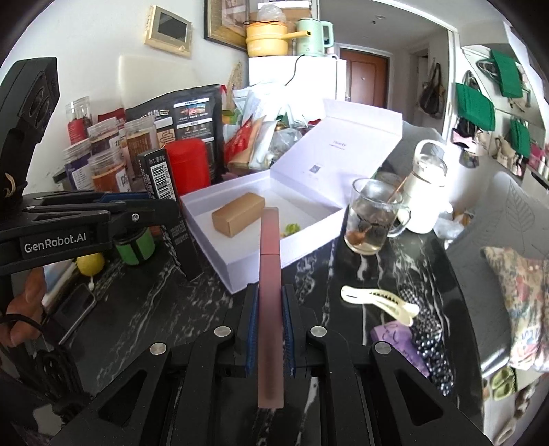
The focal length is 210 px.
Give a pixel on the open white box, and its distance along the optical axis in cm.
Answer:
(240, 271), 26.9 cm

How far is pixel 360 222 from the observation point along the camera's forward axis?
0.30m

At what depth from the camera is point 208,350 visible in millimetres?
63

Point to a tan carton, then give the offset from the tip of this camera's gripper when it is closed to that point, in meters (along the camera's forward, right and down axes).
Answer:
(238, 214), offset (0.234, -0.055, -0.070)

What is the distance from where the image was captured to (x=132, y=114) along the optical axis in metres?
0.36

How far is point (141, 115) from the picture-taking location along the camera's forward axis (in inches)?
14.54

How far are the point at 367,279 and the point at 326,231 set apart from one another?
0.341 ft

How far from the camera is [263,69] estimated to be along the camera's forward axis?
2.784 feet

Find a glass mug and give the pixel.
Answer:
[374,216]

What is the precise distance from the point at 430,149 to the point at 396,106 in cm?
310.7

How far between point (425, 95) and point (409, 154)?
1681 millimetres

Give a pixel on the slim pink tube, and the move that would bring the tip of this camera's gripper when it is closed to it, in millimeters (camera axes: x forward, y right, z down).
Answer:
(269, 292), offset (-14, -1, -4)

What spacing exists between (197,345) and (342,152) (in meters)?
0.43

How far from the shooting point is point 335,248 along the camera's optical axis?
1.154 feet

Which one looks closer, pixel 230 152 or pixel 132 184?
pixel 132 184

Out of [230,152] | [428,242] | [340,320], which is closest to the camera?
[340,320]

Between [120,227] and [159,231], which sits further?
[159,231]

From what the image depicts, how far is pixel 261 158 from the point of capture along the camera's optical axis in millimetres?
516

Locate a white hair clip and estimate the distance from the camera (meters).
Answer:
[377, 302], 0.244 meters

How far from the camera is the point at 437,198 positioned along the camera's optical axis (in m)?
0.31

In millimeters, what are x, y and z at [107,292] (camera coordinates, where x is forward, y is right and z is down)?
(267, -272, 97)

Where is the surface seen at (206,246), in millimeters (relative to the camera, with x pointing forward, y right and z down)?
(320, -100, 18)
